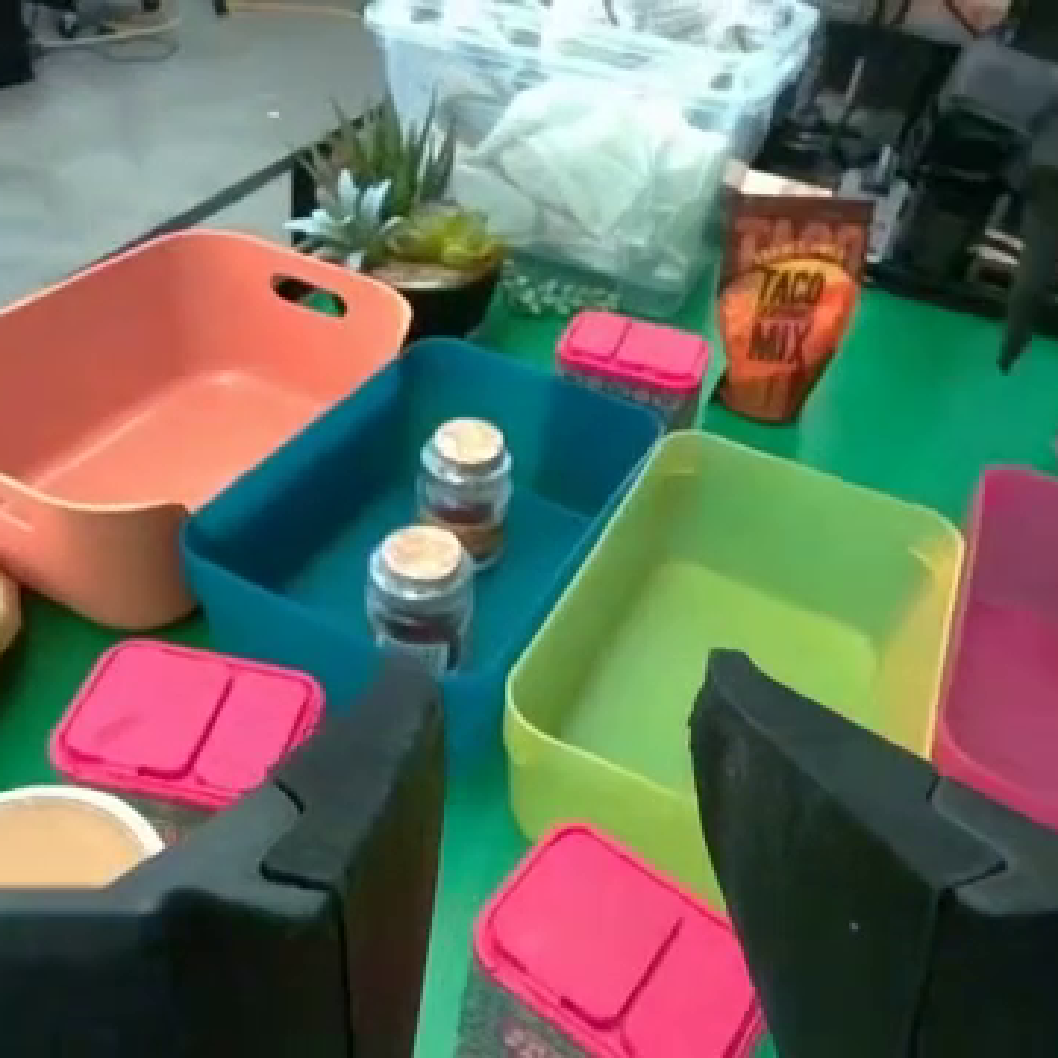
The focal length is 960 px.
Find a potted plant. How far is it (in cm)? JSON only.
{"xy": [386, 224], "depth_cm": 52.5}
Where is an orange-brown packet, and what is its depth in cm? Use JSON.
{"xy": [797, 236], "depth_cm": 50.8}
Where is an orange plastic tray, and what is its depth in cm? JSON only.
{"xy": [92, 409], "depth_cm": 47.8}
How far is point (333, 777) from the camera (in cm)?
7.4
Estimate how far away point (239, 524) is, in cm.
37.4
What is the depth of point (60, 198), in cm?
274.0
